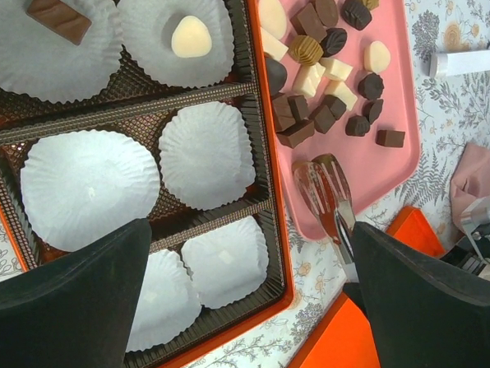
If the chocolate at x=326, y=63 were stacked directly on top of the brown bar at x=59, y=16, which way would the chocolate at x=326, y=63 have to shift sideways in the image: right or left?
(A) right
(B) left
(B)
To make more packing room between the gripper and the chocolate at x=326, y=63, which direction should the chocolate at x=326, y=63 be pushed, as seen from the camera, right or left?
(A) left
(B) right
(B)
Using clock directions with 12 straight ahead, is the brown bar at x=59, y=16 nearer 9 o'clock or 3 o'clock for someone in front of the camera facing it?
(A) 9 o'clock
(B) 3 o'clock
(B)
